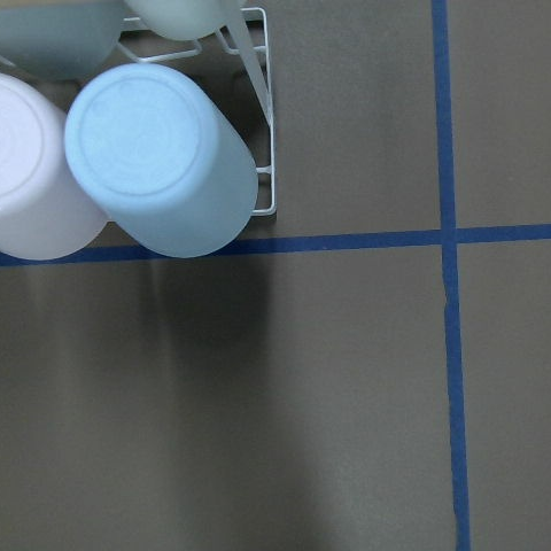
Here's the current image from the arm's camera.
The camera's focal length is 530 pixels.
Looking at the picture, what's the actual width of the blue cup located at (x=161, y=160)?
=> 5.7 centimetres
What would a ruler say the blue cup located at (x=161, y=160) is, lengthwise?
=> 9.7 centimetres
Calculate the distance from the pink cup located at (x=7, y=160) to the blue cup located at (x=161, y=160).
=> 6.0 centimetres
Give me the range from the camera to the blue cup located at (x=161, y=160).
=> 19.2 centimetres
